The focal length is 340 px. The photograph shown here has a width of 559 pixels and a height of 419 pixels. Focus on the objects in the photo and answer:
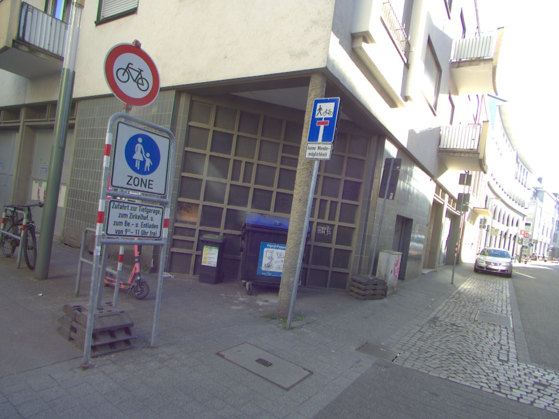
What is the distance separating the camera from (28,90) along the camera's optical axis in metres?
10.8

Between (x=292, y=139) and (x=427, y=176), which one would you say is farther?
(x=427, y=176)

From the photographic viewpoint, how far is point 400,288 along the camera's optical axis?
9449mm

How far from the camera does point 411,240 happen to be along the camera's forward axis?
10890 mm

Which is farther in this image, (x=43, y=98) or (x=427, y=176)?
(x=427, y=176)

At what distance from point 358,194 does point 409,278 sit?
496cm

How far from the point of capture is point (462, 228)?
855 inches

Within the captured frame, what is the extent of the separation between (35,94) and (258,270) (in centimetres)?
920

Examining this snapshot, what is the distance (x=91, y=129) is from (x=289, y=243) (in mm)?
5941

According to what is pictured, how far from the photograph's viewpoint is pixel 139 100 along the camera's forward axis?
143 inches

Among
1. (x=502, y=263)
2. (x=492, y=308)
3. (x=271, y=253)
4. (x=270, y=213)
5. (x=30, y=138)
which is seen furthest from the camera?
(x=502, y=263)

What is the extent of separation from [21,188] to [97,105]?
4.93 metres

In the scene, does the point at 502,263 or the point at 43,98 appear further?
the point at 502,263

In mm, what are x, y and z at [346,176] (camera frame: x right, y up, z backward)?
(1531, 708, -7779)

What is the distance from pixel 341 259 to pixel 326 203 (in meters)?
1.28

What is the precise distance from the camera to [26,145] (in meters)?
11.3

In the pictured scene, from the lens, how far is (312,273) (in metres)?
7.70

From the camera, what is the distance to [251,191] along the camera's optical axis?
290 inches

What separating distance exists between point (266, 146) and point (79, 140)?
16.8 feet

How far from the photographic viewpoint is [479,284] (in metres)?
13.3

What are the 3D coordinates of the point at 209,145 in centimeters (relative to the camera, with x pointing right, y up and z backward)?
(-145, 128, -719)

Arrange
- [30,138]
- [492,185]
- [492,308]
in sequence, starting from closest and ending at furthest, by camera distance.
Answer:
[492,308]
[30,138]
[492,185]

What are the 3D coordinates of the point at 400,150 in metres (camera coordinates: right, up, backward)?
(3.09, 1.44, -8.77)
